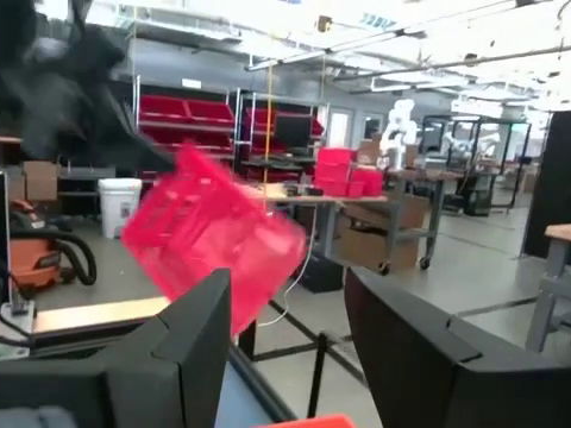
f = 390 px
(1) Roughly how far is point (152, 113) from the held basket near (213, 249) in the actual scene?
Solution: Roughly 4.18 m.
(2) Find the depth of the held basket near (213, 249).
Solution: Roughly 0.34 m.
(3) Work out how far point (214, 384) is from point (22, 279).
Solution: Roughly 2.85 m.
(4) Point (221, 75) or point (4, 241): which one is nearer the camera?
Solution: Point (4, 241).
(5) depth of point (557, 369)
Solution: Roughly 0.04 m.
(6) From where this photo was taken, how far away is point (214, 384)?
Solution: Roughly 0.08 m.
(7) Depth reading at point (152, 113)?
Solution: Roughly 4.12 m.
